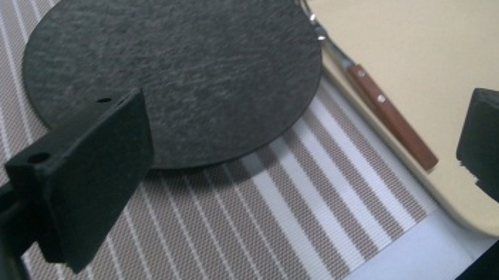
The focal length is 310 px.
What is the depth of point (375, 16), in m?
0.311
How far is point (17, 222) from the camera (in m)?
0.053
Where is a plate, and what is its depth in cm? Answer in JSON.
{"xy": [174, 61], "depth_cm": 23.8}
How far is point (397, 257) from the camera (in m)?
0.189
